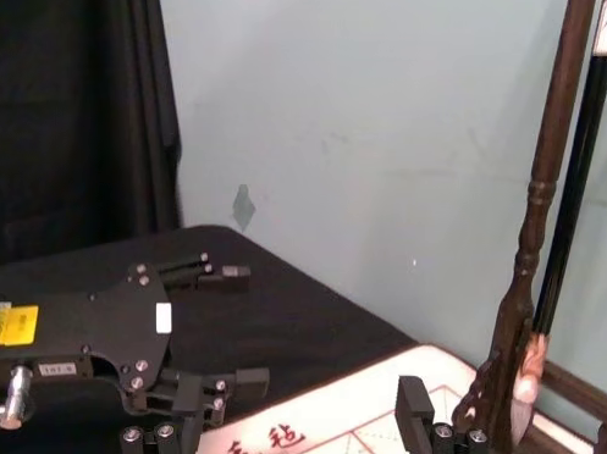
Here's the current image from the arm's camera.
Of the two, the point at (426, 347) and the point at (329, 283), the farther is the point at (329, 283).
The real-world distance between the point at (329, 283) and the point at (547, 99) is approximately 39.1 centimeters.
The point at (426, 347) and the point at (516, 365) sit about 19.4 centimeters from each other.
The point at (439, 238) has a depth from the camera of 45.7 centimeters.
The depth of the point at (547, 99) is 24.5 centimeters.
